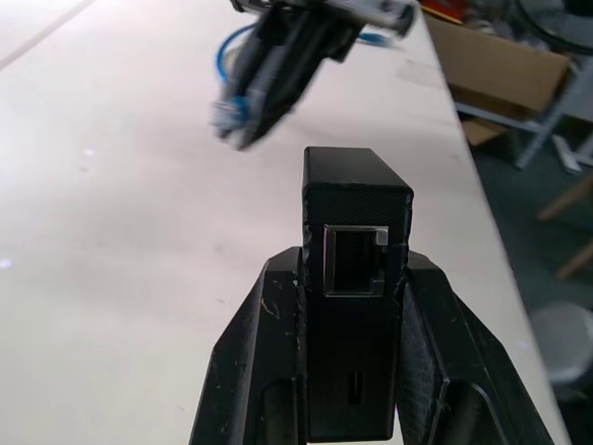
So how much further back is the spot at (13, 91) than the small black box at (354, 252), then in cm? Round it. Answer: 21 cm.
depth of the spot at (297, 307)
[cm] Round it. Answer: 7 cm.
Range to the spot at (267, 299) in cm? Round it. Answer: 7 cm.
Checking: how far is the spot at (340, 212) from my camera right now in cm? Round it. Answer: 8 cm.
